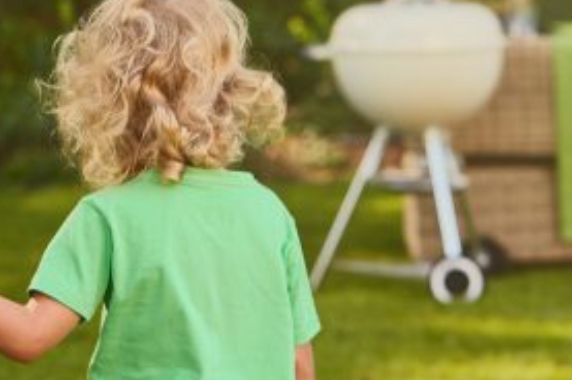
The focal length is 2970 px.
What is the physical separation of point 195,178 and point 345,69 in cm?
483

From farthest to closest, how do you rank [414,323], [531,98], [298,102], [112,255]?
[298,102], [531,98], [414,323], [112,255]

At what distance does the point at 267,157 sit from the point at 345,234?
9.04ft

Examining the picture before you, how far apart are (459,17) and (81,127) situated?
15.5 ft

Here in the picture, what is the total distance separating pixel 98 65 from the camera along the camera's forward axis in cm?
259

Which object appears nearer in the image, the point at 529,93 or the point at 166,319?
the point at 166,319

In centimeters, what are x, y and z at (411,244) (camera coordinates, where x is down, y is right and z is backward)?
(15, 35, -823)

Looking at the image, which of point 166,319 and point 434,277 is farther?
point 434,277

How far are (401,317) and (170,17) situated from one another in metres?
4.41

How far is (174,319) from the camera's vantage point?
2559mm

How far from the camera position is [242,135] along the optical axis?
104 inches

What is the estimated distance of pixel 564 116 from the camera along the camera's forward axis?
7.99 m

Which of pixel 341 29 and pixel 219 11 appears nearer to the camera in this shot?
pixel 219 11

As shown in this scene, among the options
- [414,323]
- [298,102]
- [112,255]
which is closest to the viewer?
[112,255]

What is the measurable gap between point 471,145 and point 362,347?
190 cm

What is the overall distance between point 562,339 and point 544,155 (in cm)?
175

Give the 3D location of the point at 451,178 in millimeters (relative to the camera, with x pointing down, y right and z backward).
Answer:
(-29, 425, -7629)

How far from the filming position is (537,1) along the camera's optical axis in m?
12.8

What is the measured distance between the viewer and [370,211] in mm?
10103

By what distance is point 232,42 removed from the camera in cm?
259

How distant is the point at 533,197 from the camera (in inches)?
321

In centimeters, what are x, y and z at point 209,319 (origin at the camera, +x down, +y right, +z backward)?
(11, -7, -258)

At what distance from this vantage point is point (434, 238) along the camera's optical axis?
26.7 feet
